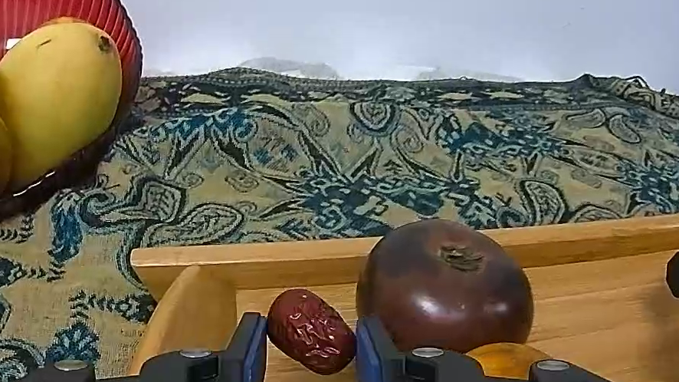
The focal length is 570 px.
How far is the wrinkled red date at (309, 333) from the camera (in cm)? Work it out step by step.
Physical size ≈ 1.8 cm
Opposite edges: (292, 358), (330, 306)
Size in pixels = √((330 - 292)² + (358 - 306)²) = 64 px
Distance = focal length × physical size / size in pixels = 570 × 1.8 / 64 = 16.0 cm
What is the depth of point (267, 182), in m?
0.33
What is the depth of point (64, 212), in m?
0.28
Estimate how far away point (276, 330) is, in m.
0.15
